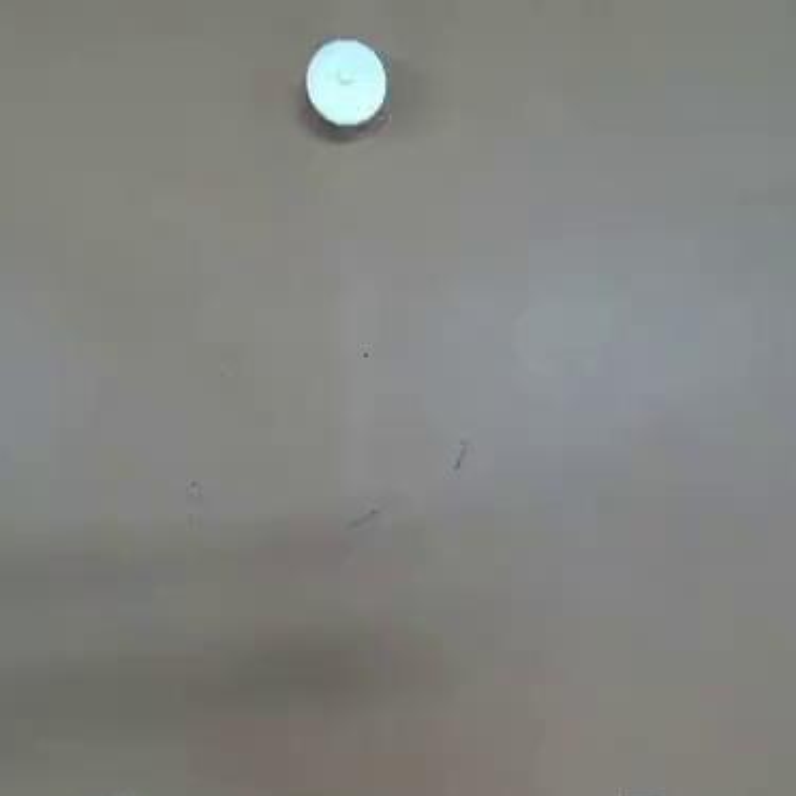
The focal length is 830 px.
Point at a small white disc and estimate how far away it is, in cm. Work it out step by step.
Pixel: (347, 75)
Endpoints: (346, 39), (346, 127)
Span in pixels = 127 - 39 = 88 px
Physical span ~ 5.3 cm
Distance from the camera = focal length * physical span / span in pixels = 830 * 5.3 / 88 = 50.0 cm
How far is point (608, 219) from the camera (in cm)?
57.7
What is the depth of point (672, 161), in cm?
57.3
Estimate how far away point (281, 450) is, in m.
0.597
